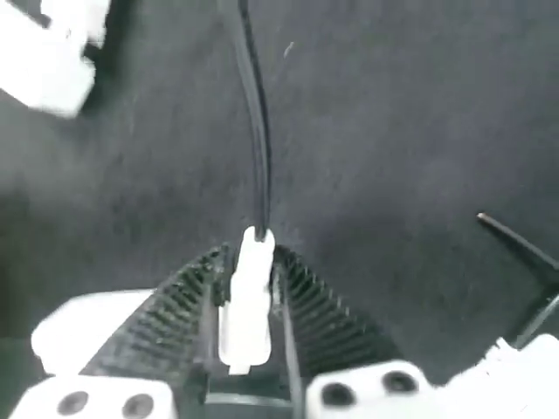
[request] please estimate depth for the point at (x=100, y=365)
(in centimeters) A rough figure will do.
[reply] 8 cm
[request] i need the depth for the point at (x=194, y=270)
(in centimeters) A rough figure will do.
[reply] 12 cm
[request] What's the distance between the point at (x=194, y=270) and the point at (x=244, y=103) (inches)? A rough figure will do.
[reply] 3 in
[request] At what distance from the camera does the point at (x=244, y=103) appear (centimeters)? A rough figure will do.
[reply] 16 cm
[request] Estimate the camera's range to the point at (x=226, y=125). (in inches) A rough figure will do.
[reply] 7 in
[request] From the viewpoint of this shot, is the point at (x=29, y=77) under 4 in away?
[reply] no
